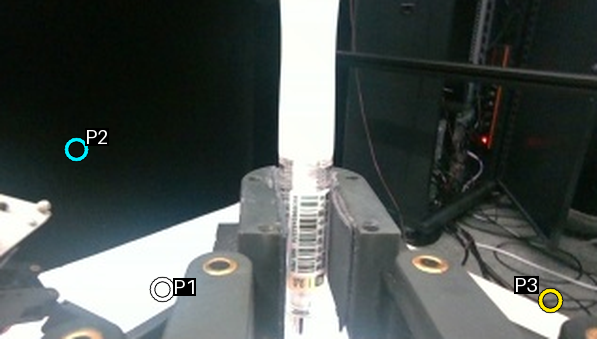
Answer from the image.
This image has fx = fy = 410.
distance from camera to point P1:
1.3 feet
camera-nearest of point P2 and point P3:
point P2
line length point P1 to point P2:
2.5 feet
